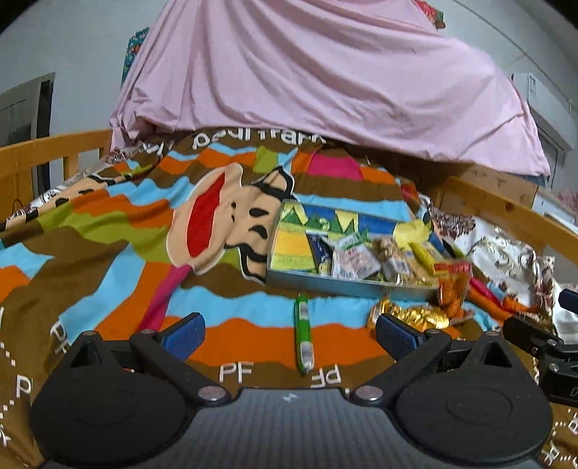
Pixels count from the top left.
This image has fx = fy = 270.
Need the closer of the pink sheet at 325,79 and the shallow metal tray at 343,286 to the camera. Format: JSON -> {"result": "shallow metal tray"}
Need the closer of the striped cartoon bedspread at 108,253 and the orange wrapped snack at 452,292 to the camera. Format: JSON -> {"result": "striped cartoon bedspread"}
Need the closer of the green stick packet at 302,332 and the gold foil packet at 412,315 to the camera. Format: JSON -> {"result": "green stick packet"}
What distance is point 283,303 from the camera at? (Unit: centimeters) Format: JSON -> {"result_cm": 35.6}
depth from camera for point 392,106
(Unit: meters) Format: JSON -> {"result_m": 0.663}
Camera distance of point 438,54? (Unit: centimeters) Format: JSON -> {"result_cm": 58.7}
